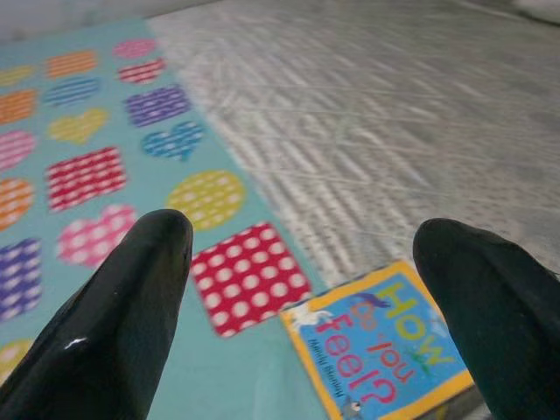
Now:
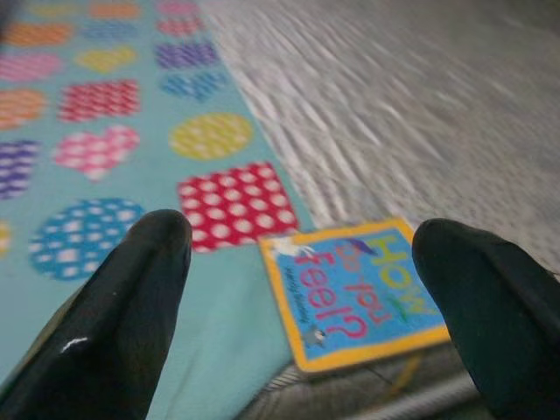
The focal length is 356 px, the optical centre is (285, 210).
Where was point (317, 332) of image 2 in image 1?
[353, 403]
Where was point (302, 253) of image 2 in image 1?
[321, 319]
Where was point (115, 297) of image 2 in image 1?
on the gripper
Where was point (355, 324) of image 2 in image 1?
[385, 387]
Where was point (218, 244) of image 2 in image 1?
[240, 325]
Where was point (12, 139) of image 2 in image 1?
[12, 241]
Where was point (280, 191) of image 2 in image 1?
[285, 252]
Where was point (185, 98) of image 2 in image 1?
[169, 159]
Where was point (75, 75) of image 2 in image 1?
[53, 152]
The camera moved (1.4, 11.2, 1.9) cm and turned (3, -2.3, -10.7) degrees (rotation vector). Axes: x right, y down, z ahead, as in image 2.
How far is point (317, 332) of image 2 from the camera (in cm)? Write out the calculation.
Same point in image 1: (353, 403)
Lens distortion: small
Without the rotation = (353, 403) rotated by (-3, 2.3, 10.7) degrees = (330, 440)
Parallax in y = 440 - 332 = 108 px
Pixels from centre = 440 - 210 = 230 px
Depth = (focal length * move down - pixels from centre * move ahead) / parallax = (356 * 11.2 - 230 * 1.9) / 108 = (3987.2 - 437) / 108 = 3550.2 / 108 = 32.9 cm
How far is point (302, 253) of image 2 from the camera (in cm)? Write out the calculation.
Same point in image 1: (321, 319)
Lens distortion: small
Without the rotation = (321, 319) rotated by (-3, 2.3, 10.7) degrees = (313, 346)
Parallax in y = 346 - 253 = 93 px
Pixels from centre = 346 - 210 = 136 px
Depth = (focal length * move down - pixels from centre * move ahead) / parallax = (356 * 11.2 - 136 * 1.9) / 93 = (3987.2 - 258.4) / 93 = 3728.8 / 93 = 40.1 cm
